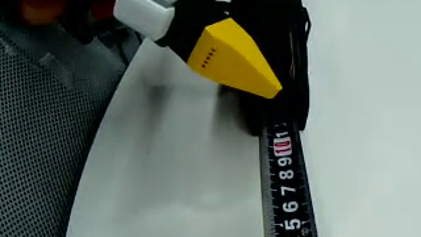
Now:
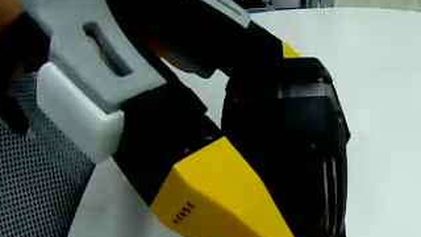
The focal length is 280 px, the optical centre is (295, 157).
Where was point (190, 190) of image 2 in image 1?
[214, 39]
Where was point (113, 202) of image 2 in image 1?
[137, 107]
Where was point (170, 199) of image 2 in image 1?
[201, 49]
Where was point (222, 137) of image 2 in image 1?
[231, 18]
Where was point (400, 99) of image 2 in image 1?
[366, 23]
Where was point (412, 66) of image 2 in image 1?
[380, 2]
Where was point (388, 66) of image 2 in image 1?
[359, 2]
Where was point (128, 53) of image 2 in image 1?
out of view
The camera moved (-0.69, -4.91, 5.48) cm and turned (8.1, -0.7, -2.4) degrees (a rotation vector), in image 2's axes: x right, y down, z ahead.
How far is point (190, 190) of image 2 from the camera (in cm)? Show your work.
In image 1: (214, 39)
Lens distortion: too large to triangulate
Estimated depth ≈ 6.7 cm
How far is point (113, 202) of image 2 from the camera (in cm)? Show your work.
In image 1: (137, 107)
Lens distortion: too large to triangulate
Estimated depth ≈ 16.3 cm
